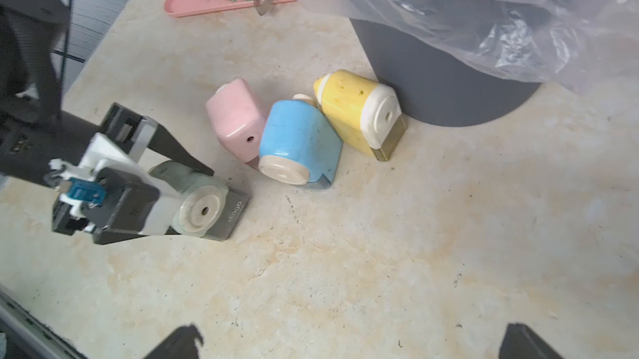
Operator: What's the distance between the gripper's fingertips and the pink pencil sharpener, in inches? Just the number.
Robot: 10.9
